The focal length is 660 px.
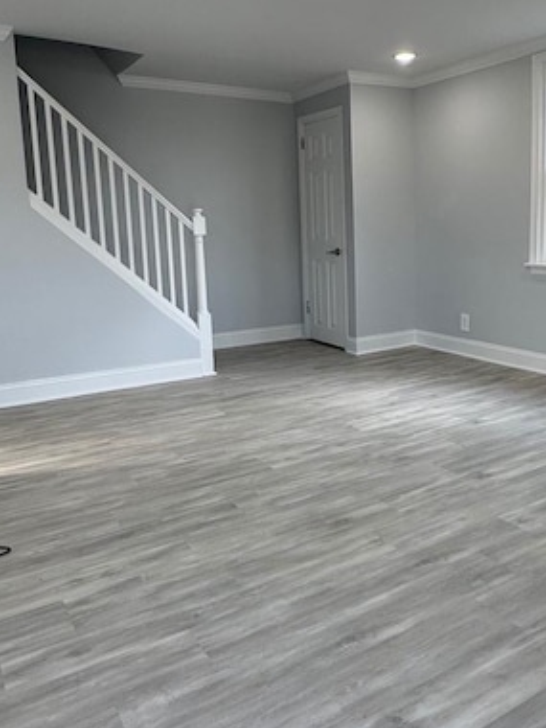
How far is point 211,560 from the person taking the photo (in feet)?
8.43

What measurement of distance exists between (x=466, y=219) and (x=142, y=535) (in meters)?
3.98

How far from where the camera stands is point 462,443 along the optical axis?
3.57 m

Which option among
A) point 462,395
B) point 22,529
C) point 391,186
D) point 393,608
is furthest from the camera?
point 391,186

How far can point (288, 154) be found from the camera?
6.65 meters

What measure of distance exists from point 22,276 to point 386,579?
360 centimetres

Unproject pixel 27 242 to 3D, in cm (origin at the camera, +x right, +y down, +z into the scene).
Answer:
(-165, -87, 484)

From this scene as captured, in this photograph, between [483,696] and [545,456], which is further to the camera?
[545,456]

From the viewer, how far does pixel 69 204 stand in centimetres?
502

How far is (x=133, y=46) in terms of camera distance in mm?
4949

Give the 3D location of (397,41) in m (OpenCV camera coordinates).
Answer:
(0.93, -2.38, 4.62)

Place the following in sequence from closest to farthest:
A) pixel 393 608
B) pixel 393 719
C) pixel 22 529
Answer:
pixel 393 719 → pixel 393 608 → pixel 22 529

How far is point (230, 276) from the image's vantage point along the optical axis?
6.64 meters

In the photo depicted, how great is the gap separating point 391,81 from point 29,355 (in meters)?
3.78

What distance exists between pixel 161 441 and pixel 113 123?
3348mm

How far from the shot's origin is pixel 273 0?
383 centimetres

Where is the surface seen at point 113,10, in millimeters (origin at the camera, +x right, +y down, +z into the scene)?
(-951, -2213, 4157)

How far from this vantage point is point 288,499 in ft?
10.0

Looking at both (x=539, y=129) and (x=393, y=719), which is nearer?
(x=393, y=719)

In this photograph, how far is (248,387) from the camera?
5116mm

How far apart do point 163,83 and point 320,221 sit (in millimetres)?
1886

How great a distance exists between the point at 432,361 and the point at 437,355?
0.82 ft

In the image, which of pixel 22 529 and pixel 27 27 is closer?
pixel 22 529
